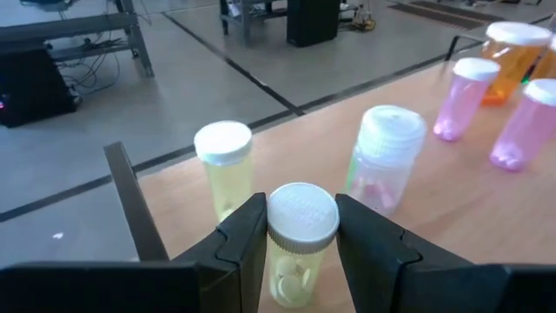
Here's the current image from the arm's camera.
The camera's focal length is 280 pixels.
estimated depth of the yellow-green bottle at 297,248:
95 mm
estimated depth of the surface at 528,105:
179 mm
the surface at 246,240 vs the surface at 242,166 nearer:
the surface at 246,240
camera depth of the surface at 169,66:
2825 mm
